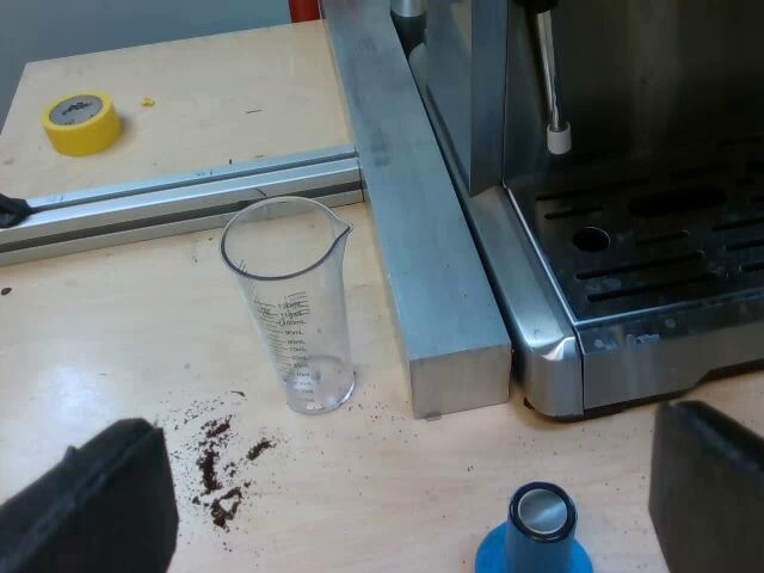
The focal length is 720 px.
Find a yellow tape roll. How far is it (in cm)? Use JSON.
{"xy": [81, 123], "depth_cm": 56.7}
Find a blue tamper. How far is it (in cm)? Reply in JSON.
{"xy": [531, 531], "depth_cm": 26.5}
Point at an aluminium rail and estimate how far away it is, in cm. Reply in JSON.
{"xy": [418, 227], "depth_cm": 41.3}
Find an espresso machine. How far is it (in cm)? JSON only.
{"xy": [561, 346], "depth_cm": 34.2}
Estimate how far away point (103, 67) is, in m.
0.675
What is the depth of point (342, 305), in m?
0.350
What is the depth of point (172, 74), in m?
0.655
